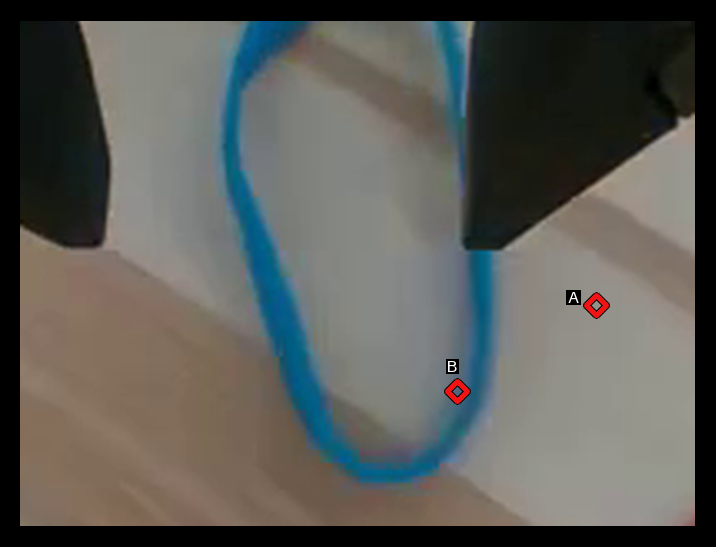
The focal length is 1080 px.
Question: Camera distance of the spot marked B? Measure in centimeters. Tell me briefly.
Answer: 13.9 centimetres.

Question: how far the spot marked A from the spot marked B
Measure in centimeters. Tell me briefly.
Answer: Roughly 2.3 centimetres.

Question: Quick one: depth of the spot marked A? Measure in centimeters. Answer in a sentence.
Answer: The camera is 14.4 centimetres from the spot marked A.

